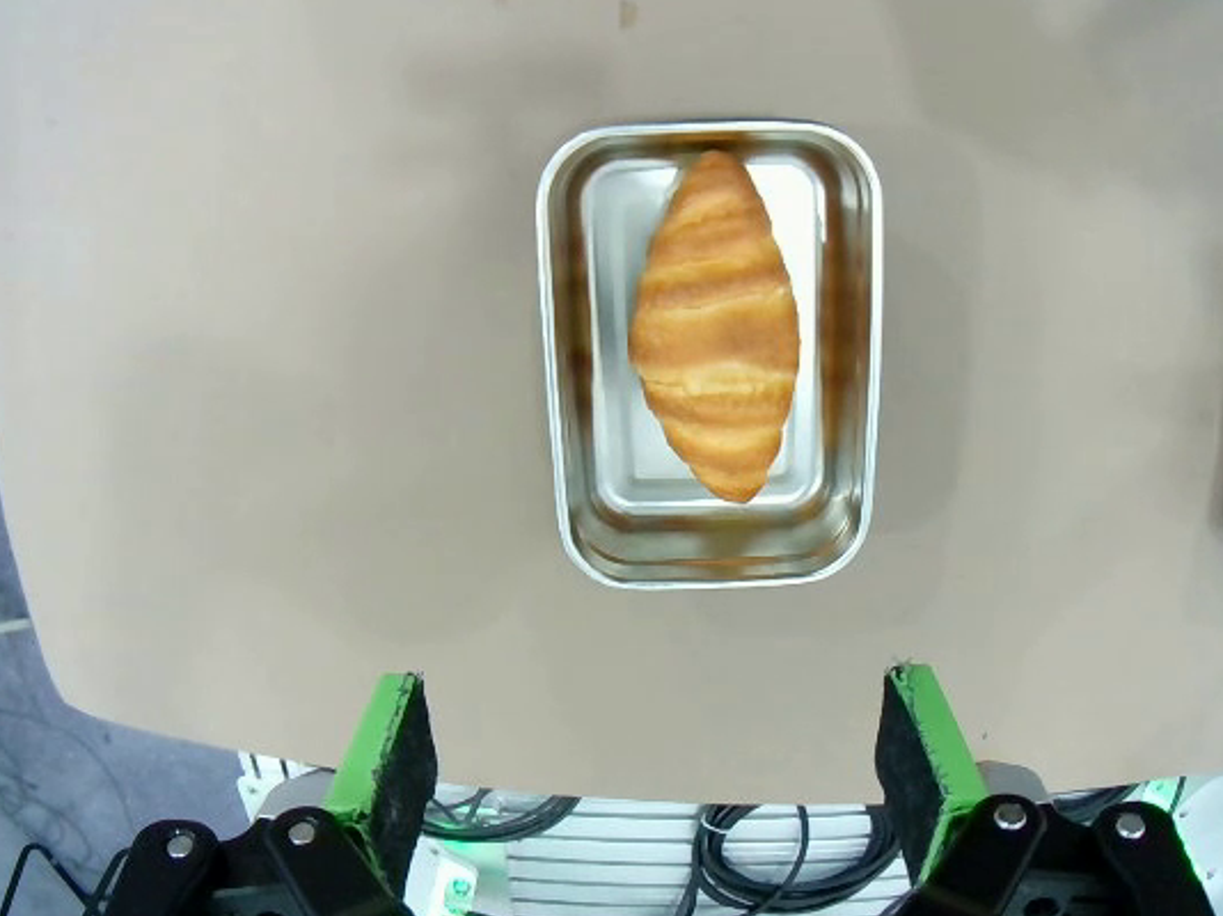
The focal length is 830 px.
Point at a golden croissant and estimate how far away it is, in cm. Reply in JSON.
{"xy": [715, 337], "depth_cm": 31.1}
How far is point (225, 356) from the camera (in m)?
0.371
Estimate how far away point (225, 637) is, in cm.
42.9
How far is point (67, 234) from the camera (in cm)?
35.2
